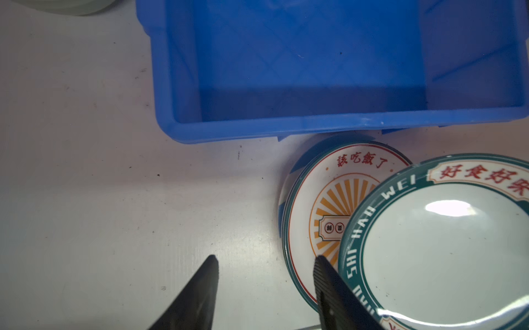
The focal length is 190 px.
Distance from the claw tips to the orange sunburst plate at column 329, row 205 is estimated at 6 inches.
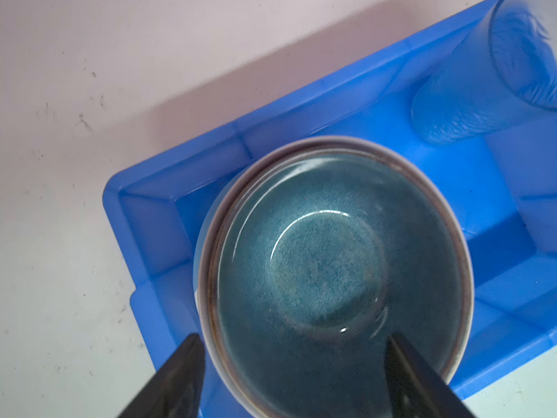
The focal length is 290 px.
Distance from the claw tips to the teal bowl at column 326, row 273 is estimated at 5 inches.
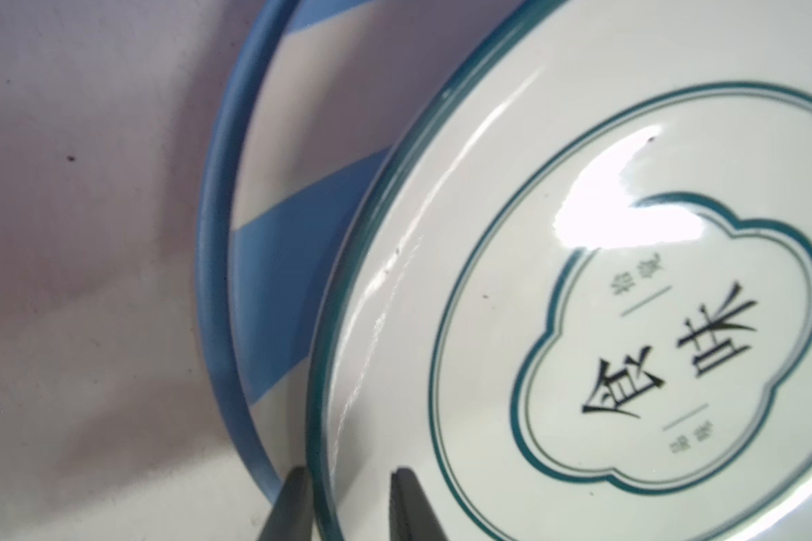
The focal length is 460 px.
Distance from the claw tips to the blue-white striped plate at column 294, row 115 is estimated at 3 inches.
